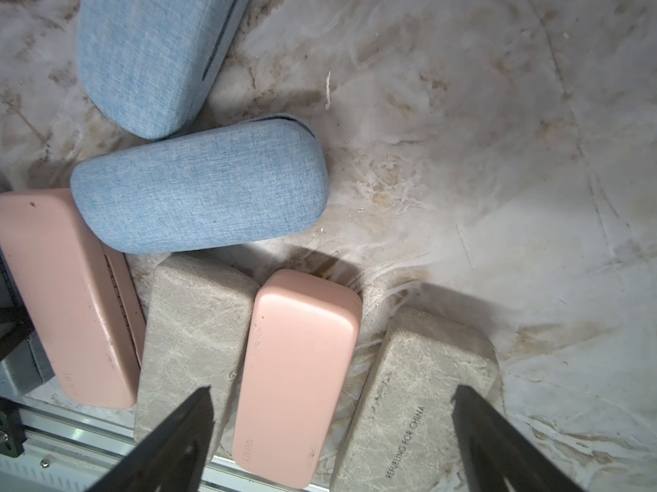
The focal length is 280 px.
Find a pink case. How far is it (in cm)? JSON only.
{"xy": [306, 310], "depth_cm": 16.7}
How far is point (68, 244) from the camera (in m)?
0.18
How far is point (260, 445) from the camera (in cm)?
20.9
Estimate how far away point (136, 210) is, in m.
0.16
